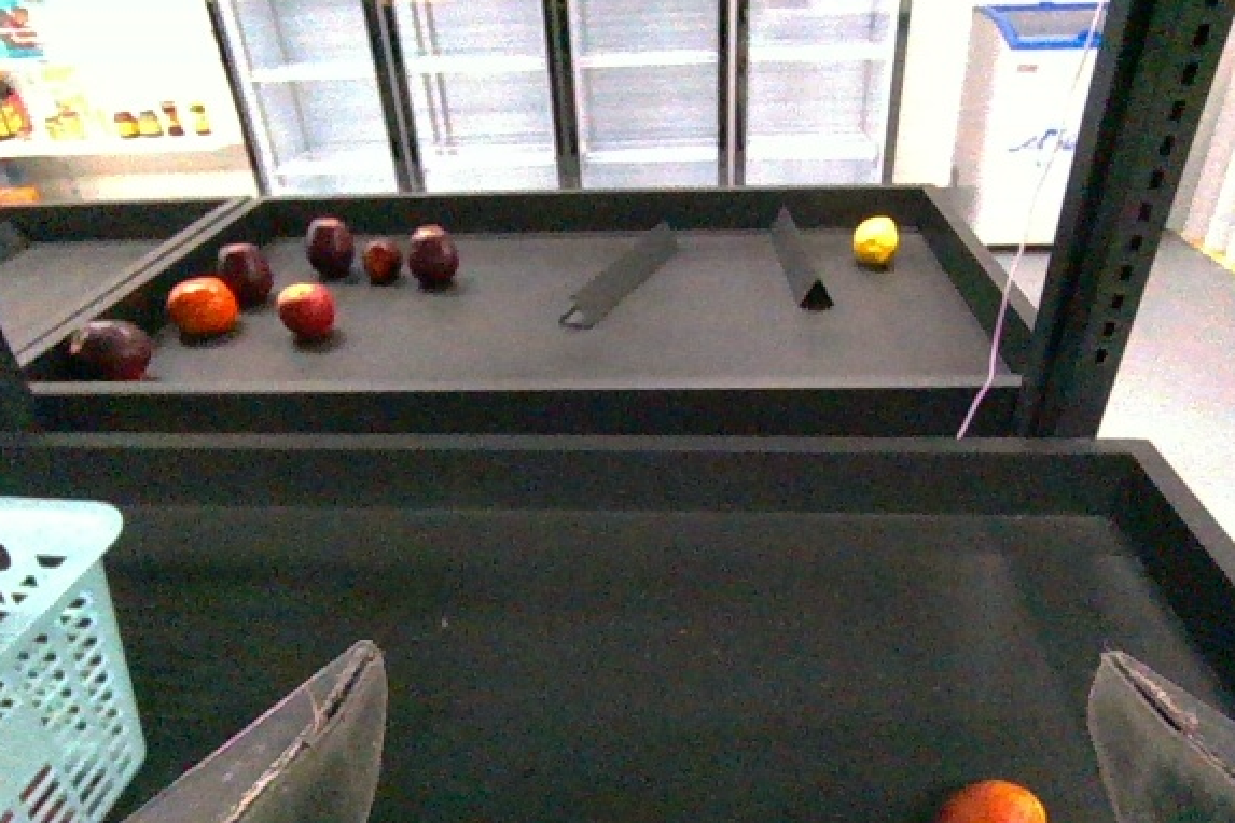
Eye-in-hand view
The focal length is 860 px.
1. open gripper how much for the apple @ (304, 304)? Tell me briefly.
That'd be about 71 mm.
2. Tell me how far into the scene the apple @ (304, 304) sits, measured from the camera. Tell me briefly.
Depth: 1137 mm.
